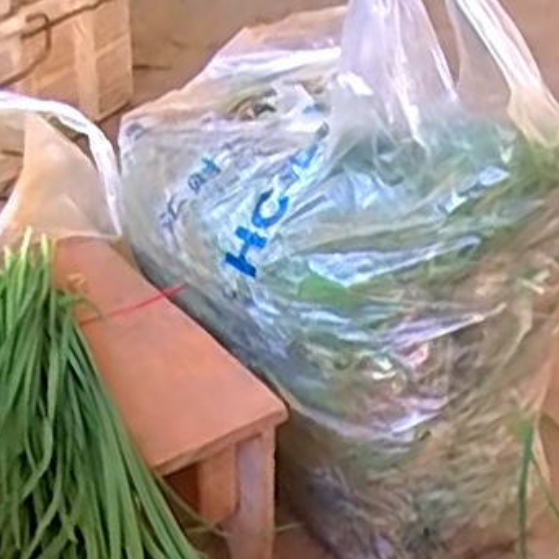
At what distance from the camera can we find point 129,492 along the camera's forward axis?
29.62 inches

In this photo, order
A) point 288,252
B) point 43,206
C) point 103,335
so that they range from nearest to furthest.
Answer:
point 288,252
point 103,335
point 43,206

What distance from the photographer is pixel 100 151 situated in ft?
3.916

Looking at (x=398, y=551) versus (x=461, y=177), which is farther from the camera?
(x=398, y=551)

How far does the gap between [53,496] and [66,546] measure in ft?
0.122

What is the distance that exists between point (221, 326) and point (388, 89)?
0.302m

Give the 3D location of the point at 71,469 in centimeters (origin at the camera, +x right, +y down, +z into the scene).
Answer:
(-16.1, 14.7, 73.9)

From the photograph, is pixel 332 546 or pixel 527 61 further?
pixel 332 546

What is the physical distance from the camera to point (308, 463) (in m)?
0.989

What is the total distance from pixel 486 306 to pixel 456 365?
6.0cm

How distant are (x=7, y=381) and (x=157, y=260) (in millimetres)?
274

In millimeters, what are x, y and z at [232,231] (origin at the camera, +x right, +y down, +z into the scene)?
(-45, -47, 945)

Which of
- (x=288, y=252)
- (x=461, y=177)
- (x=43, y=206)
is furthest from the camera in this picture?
(x=43, y=206)

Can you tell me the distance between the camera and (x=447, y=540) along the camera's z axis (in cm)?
96.0

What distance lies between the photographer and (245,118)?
1.097 m

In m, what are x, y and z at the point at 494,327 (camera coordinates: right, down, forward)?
(0.196, 0.044, 0.888)

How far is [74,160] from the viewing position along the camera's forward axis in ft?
3.622

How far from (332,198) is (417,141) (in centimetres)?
10.2

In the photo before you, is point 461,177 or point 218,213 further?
point 218,213

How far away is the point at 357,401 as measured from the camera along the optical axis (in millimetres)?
900

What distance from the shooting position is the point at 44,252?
100.9 centimetres

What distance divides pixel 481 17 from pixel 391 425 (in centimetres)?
36.4

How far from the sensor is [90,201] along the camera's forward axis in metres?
1.128
